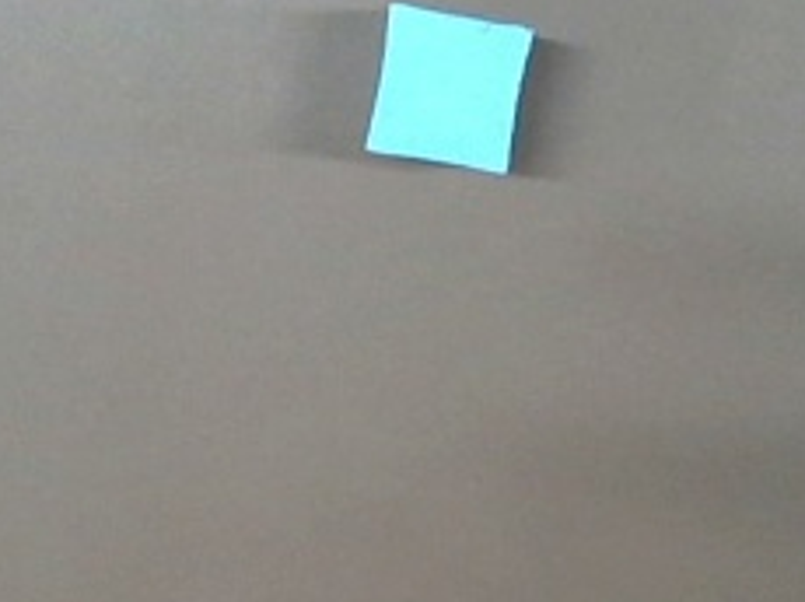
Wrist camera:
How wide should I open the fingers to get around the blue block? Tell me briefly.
roughly 54 mm
